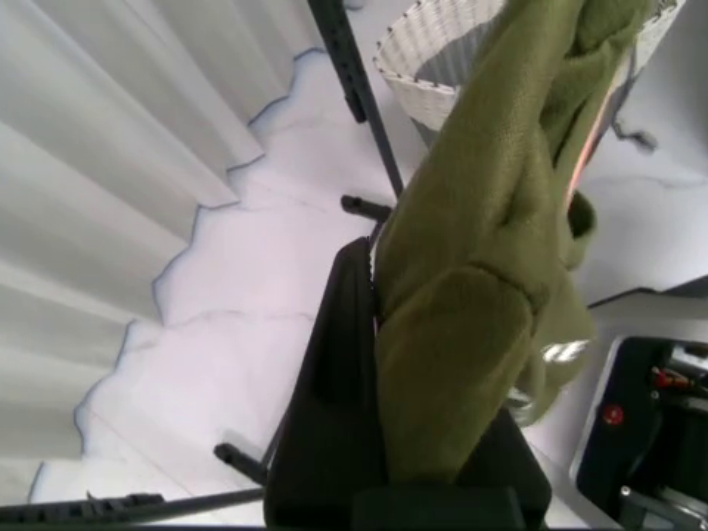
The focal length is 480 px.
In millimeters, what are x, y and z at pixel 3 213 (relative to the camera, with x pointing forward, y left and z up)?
(964, 735, 110)

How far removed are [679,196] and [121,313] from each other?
140.6 cm

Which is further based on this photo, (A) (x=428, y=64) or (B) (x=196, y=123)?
(B) (x=196, y=123)

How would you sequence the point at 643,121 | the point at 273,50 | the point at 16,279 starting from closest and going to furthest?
the point at 16,279 < the point at 643,121 < the point at 273,50

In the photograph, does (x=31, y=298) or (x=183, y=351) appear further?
(x=183, y=351)

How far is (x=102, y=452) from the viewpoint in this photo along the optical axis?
1.256 m

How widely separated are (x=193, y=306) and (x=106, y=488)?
52.2cm

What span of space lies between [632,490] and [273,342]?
823 mm

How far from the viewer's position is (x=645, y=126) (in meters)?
1.211

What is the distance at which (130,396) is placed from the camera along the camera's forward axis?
129.8 centimetres

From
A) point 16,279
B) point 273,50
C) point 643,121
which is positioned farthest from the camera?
point 273,50

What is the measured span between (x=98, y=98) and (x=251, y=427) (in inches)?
33.28

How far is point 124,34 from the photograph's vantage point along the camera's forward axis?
3.360ft

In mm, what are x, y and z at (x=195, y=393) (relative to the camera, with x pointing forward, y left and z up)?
(1252, 423, -339)

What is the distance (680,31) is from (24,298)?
1.777 m

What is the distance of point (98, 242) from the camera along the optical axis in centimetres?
119.2

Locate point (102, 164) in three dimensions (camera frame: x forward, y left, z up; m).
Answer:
(1.102, 0.595, 0.239)

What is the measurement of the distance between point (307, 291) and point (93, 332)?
593 millimetres

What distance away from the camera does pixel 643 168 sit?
1.172 metres

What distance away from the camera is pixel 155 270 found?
1.387 meters

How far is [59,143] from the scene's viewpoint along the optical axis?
3.258 ft

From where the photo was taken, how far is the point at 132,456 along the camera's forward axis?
4.037ft

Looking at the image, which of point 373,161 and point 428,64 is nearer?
point 428,64
